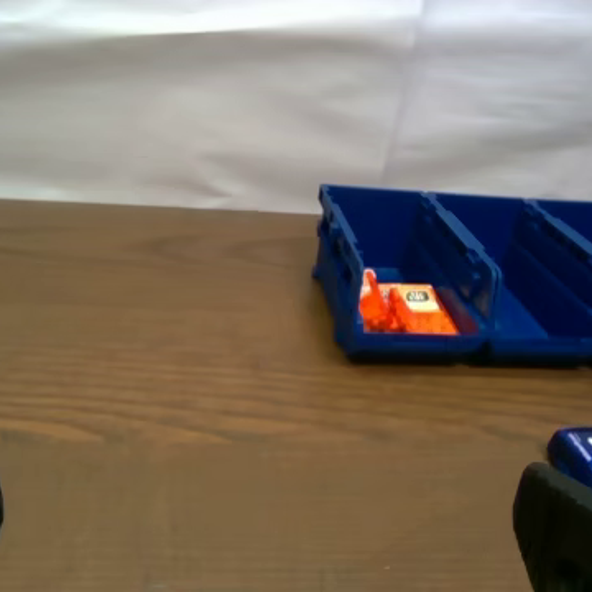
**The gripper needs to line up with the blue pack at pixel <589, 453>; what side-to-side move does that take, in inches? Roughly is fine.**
7 inches right.

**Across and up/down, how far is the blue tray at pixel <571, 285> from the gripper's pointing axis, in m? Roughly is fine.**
0.24 metres right / 0.11 metres down.

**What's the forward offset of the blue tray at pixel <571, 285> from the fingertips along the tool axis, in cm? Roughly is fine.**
33 centimetres.

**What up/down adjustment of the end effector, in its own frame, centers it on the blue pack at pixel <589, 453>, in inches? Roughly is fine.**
6 inches down.

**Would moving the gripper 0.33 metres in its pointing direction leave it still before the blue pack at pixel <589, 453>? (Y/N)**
N.

